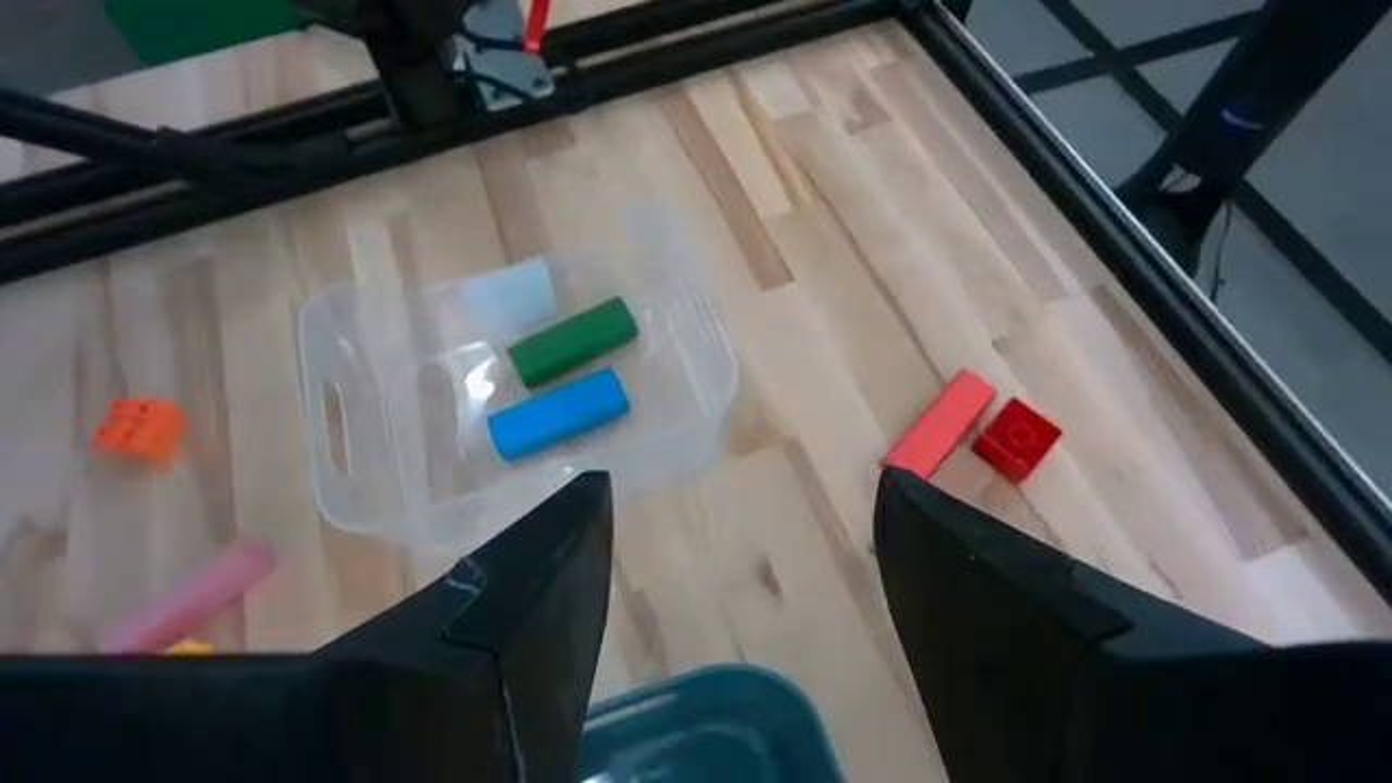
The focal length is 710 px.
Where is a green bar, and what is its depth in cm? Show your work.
Position in the image: (573, 340)
Edge pixels: (516, 370), (631, 313)
Span in pixels = √((631 - 516)² + (370 - 313)²) = 128 px
True span ≈ 7.4 cm
Distance from the camera = focal length × true span / span in pixels = 710 × 7.4 / 128 = 41.0 cm
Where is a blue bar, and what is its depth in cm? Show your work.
Position in the image: (557, 412)
Edge pixels: (491, 442), (625, 389)
Span in pixels = √((625 - 491)² + (442 - 389)²) = 144 px
True span ≈ 7.8 cm
Distance from the camera = focal length × true span / span in pixels = 710 × 7.8 / 144 = 38.5 cm
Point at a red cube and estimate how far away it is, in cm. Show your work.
Position in the image: (1016, 440)
Edge pixels: (992, 469), (1039, 412)
Span in pixels = √((1039 - 992)² + (469 - 412)²) = 74 px
True span ≈ 3.9 cm
Distance from the camera = focal length × true span / span in pixels = 710 × 3.9 / 74 = 37.4 cm
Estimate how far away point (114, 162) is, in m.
0.431
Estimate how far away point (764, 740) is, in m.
0.321
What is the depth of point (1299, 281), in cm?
144.4
